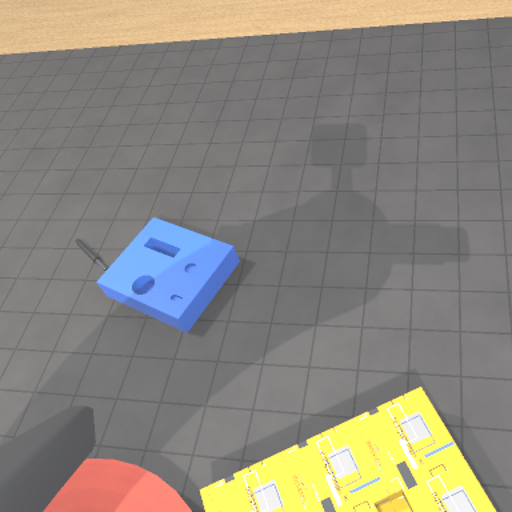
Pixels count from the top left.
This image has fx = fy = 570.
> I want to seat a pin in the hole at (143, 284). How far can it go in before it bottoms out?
1.3 centimeters
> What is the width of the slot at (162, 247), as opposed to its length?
1.2 centimeters
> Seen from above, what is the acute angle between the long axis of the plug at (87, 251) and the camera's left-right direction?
49°
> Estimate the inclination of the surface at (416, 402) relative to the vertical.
90°
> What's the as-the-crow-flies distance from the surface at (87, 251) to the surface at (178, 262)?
11.7 centimeters
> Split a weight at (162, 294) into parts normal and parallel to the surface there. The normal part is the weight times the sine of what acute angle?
90°
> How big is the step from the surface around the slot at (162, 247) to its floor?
2.3 centimeters
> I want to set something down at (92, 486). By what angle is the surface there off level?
28°
